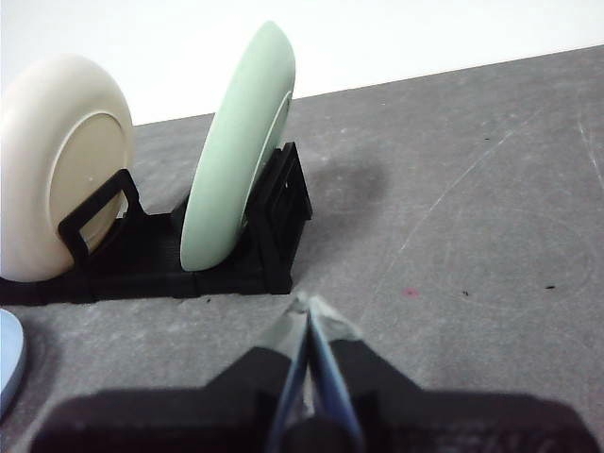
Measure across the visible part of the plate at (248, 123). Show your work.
Physical size ≈ 17.5 cm
Edge pixels: (186, 270), (286, 36)
Size in the image = √((286 − 186)² + (270 − 36)²) = 254 px
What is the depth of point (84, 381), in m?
0.300
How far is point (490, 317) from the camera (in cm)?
27.1
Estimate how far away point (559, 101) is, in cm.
51.0
